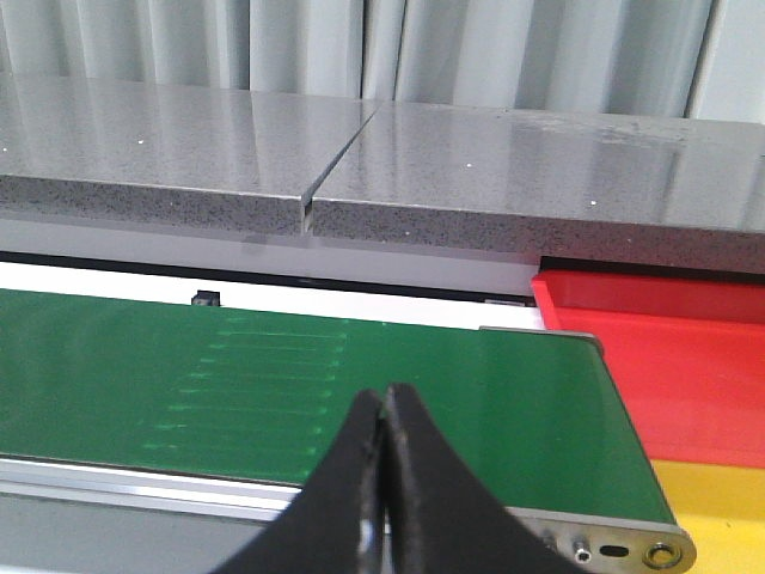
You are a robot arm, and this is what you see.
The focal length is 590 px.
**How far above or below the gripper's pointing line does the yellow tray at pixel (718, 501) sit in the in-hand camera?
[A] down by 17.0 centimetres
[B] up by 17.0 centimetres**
A

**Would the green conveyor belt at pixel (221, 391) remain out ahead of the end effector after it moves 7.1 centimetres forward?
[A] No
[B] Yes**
B

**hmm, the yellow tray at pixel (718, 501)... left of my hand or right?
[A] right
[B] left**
A

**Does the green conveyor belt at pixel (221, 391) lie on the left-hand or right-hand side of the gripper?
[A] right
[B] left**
B

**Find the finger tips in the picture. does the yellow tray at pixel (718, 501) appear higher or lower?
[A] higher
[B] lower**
B

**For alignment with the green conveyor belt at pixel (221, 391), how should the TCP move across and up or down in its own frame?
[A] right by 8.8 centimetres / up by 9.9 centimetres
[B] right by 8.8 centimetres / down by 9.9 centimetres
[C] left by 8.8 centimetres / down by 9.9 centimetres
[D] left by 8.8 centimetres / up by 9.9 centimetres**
C

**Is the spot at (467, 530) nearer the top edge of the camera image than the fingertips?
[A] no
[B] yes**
A

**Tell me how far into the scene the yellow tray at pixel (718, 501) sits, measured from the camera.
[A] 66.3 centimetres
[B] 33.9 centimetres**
B

